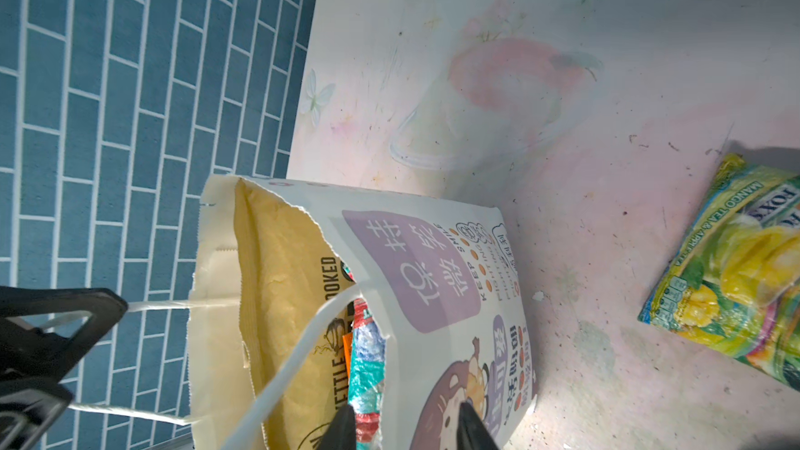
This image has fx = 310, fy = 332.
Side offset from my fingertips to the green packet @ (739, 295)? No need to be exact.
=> right by 23 centimetres
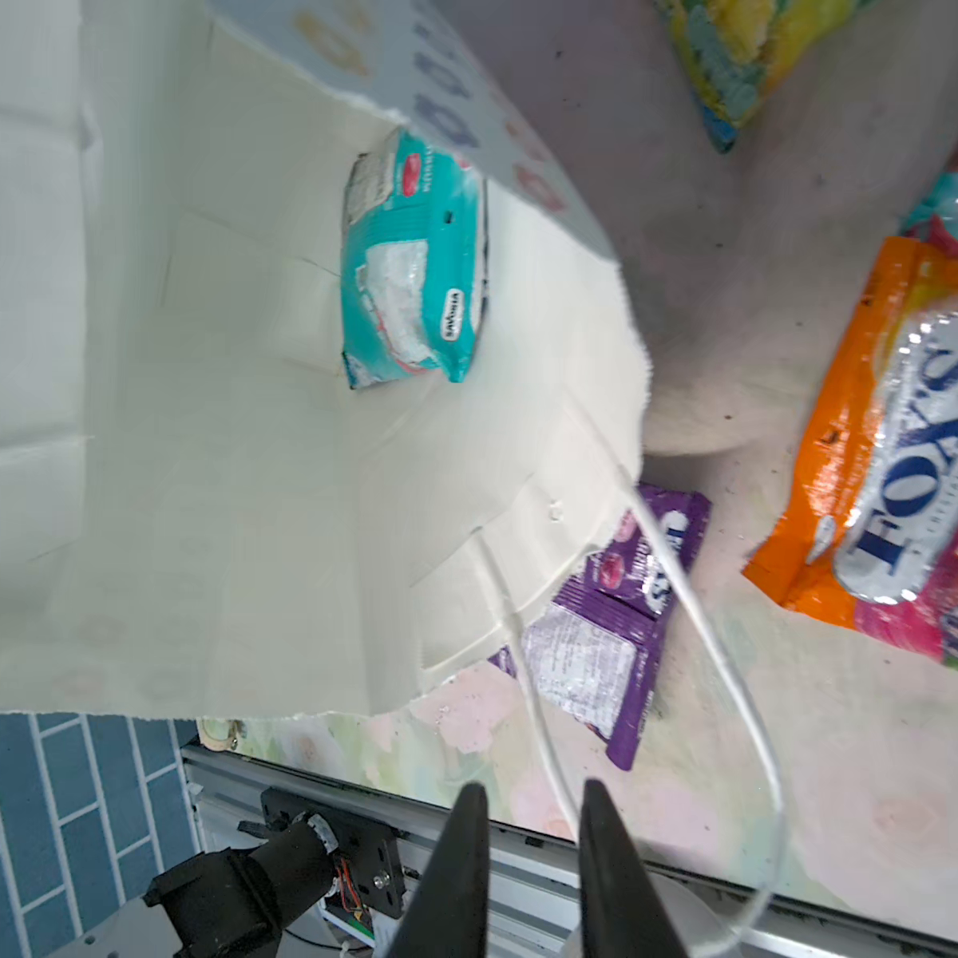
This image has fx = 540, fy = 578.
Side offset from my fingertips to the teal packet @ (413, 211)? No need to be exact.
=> left by 5 centimetres
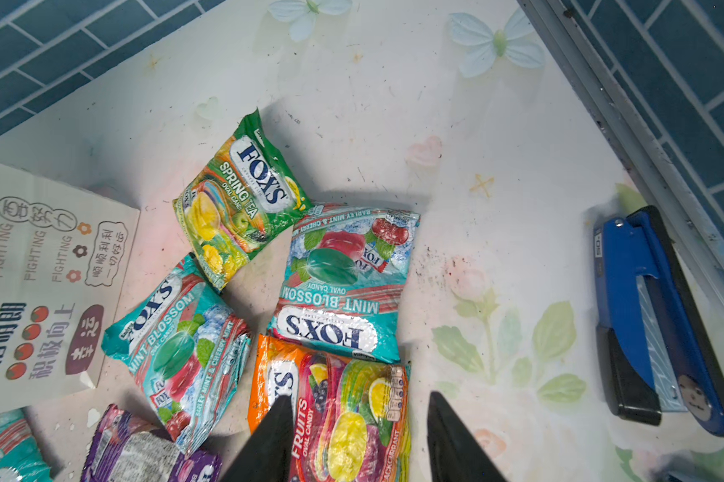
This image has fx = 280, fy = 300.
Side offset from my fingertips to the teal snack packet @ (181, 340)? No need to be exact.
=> left by 17 centimetres
